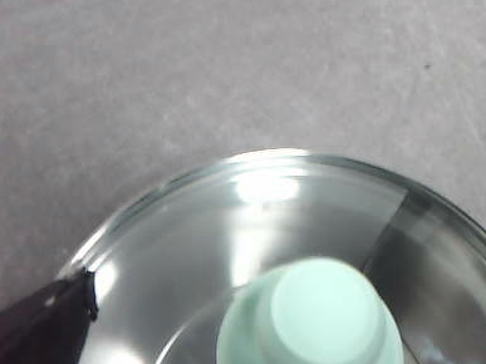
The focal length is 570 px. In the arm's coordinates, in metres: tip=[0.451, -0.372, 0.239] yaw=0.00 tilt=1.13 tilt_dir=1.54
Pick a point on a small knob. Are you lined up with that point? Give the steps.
Small knob: at (310, 354)
Going straight down, the gripper lands at: (304, 311)
Offset right in the picture ~ 0.002 m
Offset up in the picture ~ -0.009 m
Picture right, in the arm's axes = (cos(yaw), sin(yaw)) = (cos(0.00), sin(0.00)) = (1.000, 0.000)
Picture up, in the arm's axes = (-sin(yaw), cos(yaw)) = (0.000, 1.000)
Move = offset right * picture right + offset up * picture up = 0.002 * (1.000, 0.000) + (-0.009) * (0.000, 1.000) = (0.002, -0.009) m
New position = tip + move = (0.451, -0.372) + (0.002, -0.009) = (0.453, -0.381) m
Distance to move = sqrt(0.002**2 + (-0.009)**2) = 0.009 m
Lined up (within 0.02 m)? 0.009 < 0.02, so yes
